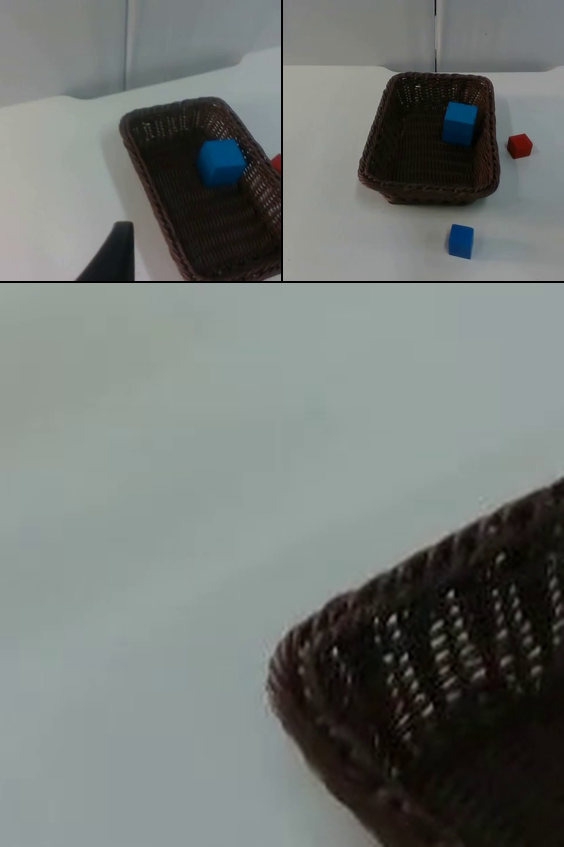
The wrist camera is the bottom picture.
Could you estimate how far pixel (x=384, y=624) is from the camera?
a. 1.88 meters
b. 0.55 meters
c. 1.02 meters
Answer: b
Could you estimate how far pixel (x=91, y=703) is from the camera?
a. 0.61 meters
b. 0.98 meters
c. 0.38 meters
Answer: a
Could you estimate how far the basket at (x=332, y=679) is from the camera?
a. 0.78 meters
b. 0.54 meters
Answer: b
Could you estimate how far pixel (x=332, y=679) is from the camera?
a. 1.53 meters
b. 0.91 meters
c. 0.54 meters
Answer: c
